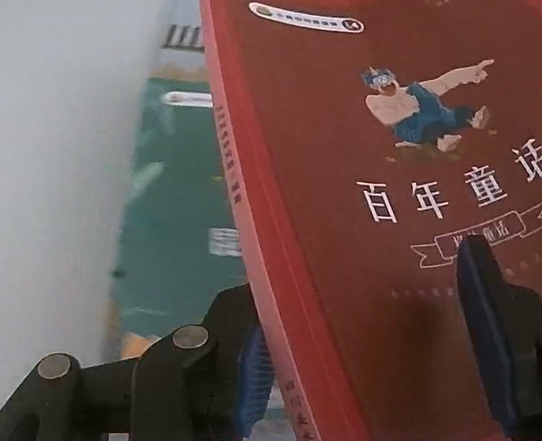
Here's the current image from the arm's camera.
From the lens, the spot at pixel column 269, row 25 is about 7 in away.
The distance between the lens and the red book seen at column 457, row 152 is 6 in.
Of the green book seen at column 164, row 198 and the spot at pixel column 79, row 79, the more remote from the camera is the spot at pixel column 79, row 79.
Between the spot at pixel column 526, row 216 and the spot at pixel column 471, row 282, the object deeper in the scene is the spot at pixel column 526, row 216.
In this image, the depth of the spot at pixel column 234, row 127 is roughly 5 in.
Along the camera's viewing axis, the spot at pixel column 507, row 150 is 6 in out.
The depth at the spot at pixel column 463, row 213 is 6 in.
